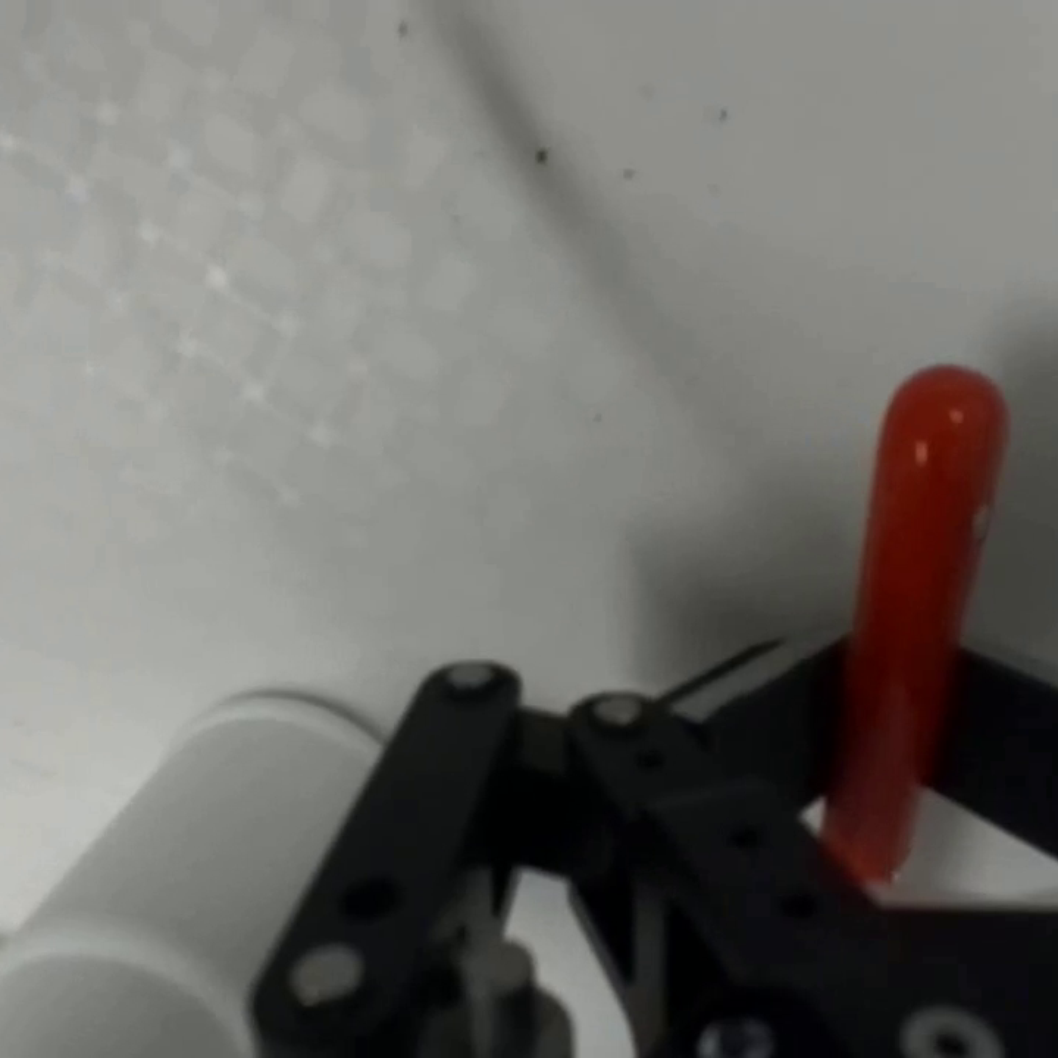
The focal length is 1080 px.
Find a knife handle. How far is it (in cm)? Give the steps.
Location: (930, 513)
Opposite edges: (854, 614), (959, 635)
Size in the image = √((959 - 854)² + (635 - 614)²) = 107 px
Actual size ≈ 1.4 cm
Depth = focal length × actual size / size in the image = 1080 × 1.4 / 107 = 14.1 cm
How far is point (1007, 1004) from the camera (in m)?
0.078
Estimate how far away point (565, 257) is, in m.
0.150
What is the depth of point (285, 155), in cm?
14.9
